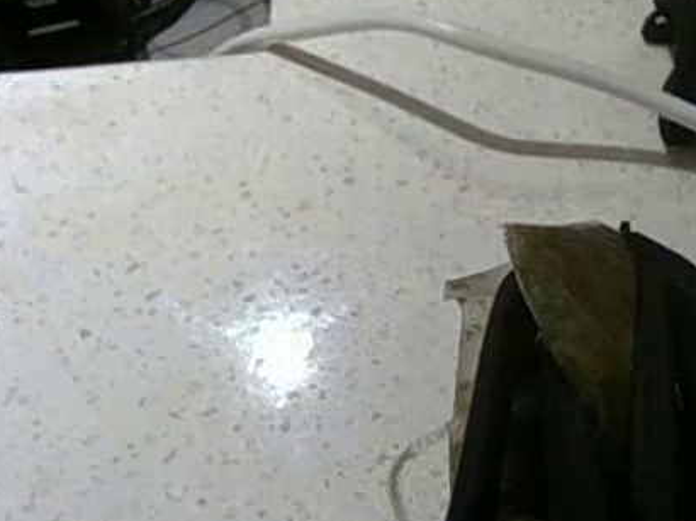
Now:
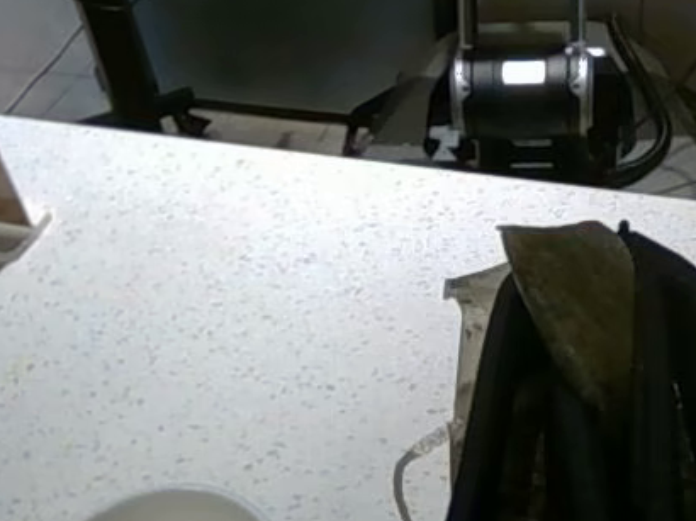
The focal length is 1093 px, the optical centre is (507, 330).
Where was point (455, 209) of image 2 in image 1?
out of view
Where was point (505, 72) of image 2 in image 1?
out of view
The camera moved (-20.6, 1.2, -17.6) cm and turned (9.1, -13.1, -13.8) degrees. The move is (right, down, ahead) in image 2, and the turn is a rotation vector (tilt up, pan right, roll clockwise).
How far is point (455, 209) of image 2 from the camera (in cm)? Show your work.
Same point in image 1: out of view, so can't triangulate
Estimated depth ~ 64.5 cm
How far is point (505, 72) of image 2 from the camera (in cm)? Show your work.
Same point in image 1: out of view, so can't triangulate
Estimated depth ~ 142.7 cm
